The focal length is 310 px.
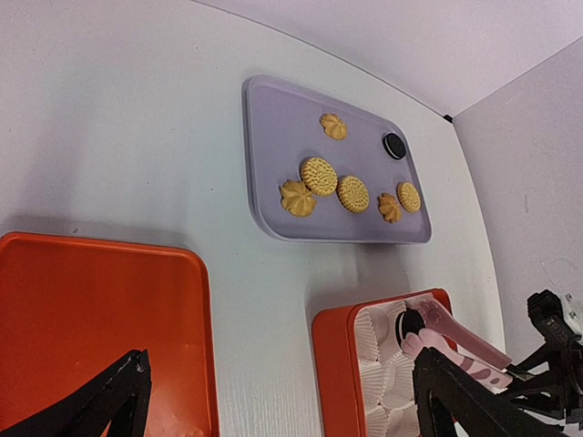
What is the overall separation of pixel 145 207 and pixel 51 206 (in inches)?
3.34

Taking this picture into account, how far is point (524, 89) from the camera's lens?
0.574m

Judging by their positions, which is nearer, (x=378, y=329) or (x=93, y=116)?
(x=93, y=116)

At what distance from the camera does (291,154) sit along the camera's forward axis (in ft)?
1.189

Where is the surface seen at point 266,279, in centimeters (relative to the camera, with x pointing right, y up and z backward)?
(-1.6, -6.4, -29.2)

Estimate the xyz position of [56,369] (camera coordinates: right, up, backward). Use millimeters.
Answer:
(-169, -116, -168)

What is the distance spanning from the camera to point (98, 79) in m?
0.264

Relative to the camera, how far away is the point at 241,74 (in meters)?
0.370

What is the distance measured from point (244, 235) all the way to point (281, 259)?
0.045 m

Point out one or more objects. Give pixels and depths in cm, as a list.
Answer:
- golden cookies [319,175]: 35.8 cm
- lavender tray [273,137]: 35.7 cm

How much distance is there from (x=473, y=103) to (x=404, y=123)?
331 millimetres

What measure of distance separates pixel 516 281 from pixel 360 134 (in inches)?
20.25

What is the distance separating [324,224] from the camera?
352mm

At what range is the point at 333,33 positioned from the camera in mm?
495

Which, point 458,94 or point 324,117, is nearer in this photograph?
point 324,117

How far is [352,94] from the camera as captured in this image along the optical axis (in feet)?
1.609

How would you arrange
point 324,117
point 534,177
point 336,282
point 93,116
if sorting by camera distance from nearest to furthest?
point 93,116
point 336,282
point 324,117
point 534,177

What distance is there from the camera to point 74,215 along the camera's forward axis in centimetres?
21.7
